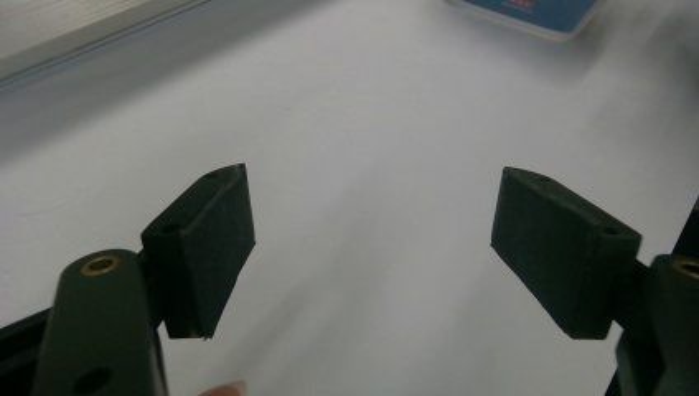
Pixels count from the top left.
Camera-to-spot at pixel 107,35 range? About 20.4 centimeters
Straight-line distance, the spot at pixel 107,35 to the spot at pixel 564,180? About 28.0 centimeters
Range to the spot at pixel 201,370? About 13.6 centimeters
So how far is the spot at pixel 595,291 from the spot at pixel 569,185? About 15.9 centimeters
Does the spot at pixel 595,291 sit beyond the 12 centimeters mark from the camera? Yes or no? No
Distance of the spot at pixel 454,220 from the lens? About 18.7 centimeters
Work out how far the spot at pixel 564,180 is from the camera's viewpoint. About 21.3 centimeters
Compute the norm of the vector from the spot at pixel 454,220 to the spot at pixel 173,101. About 16.4 centimeters
